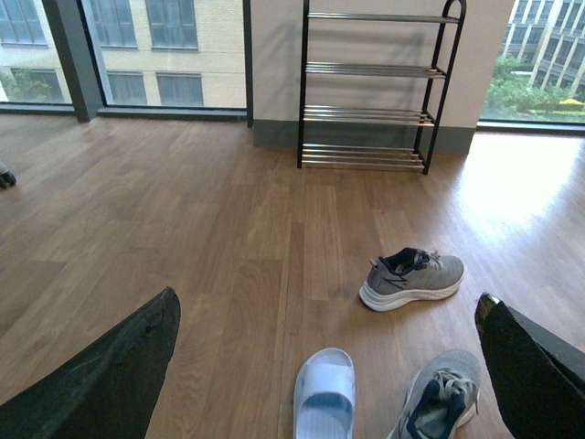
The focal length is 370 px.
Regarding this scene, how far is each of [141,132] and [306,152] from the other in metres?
0.860

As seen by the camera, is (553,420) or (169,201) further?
(169,201)

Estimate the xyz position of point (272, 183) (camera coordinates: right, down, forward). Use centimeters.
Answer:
(-7.0, -14.7, 130.3)

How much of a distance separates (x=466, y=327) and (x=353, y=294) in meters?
0.243

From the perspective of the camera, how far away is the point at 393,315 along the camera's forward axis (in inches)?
30.75

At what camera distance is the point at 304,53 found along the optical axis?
1.270 metres

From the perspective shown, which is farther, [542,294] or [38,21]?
[38,21]

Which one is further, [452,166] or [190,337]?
[452,166]

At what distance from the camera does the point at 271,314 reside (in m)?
0.780

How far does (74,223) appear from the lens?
1.073 meters

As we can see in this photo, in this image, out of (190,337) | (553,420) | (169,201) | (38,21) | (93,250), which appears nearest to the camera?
(553,420)

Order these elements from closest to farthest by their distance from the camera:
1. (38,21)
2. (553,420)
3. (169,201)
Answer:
(553,420), (169,201), (38,21)

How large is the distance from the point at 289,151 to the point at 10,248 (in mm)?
1033

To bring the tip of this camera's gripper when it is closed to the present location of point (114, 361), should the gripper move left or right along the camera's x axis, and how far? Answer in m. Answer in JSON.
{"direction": "left", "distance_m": 0.044}

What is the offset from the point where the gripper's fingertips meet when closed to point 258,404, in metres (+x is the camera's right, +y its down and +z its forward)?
(-0.066, 0.280, 0.507)

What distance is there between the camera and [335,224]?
1079mm

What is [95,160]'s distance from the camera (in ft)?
4.877

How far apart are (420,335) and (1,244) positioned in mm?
1094

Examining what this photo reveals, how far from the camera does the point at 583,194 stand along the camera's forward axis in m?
1.253

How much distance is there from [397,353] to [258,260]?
40.3 cm

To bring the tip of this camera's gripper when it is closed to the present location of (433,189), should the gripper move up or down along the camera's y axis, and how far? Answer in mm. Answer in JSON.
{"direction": "up", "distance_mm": 144}

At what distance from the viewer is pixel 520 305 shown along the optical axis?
2.637 feet

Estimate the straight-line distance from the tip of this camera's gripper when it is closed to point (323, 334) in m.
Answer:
0.668

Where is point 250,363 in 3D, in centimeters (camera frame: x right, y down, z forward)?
(-7.7, 25.8, 67.6)

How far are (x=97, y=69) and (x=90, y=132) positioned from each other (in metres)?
0.401

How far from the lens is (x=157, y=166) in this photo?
56.14 inches

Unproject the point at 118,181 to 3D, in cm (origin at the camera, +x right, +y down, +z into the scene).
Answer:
(-63.2, -15.6, 131.9)
